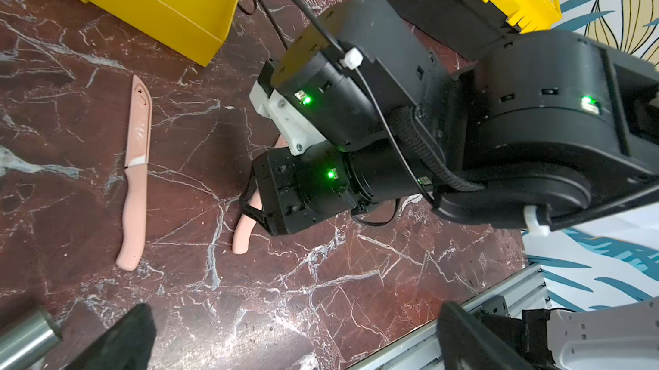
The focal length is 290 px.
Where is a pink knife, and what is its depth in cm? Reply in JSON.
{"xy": [129, 256], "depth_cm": 24.9}
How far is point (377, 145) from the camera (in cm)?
18.3
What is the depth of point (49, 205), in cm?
23.6
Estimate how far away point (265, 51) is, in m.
0.390
